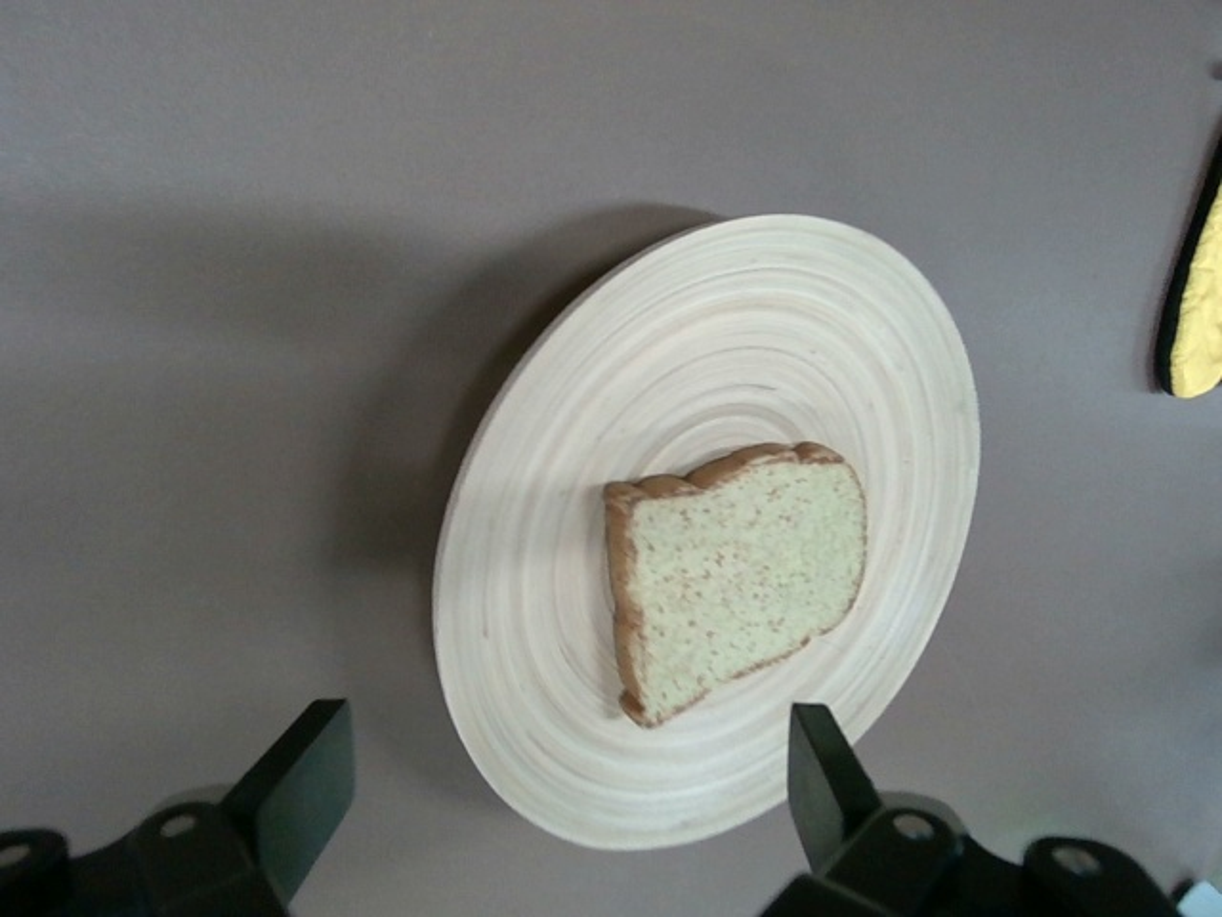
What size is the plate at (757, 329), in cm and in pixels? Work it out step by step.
Actual span ≈ 30.3 cm
Opposite edges: (553, 833), (855, 230)
Apparent span = √((855 − 553)² + (833 − 230)²) = 674 px
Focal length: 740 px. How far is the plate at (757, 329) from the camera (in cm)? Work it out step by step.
Distance from the camera = focal length × actual span ÷ apparent span = 740 × 30.3 ÷ 674 = 33.3 cm
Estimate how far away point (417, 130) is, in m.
0.258
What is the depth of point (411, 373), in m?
0.282
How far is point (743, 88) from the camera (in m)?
0.321
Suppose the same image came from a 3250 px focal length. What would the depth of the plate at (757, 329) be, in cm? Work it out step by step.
Distance from the camera = focal length × actual span ÷ apparent span = 3250 × 30.3 ÷ 674 = 146.1 cm
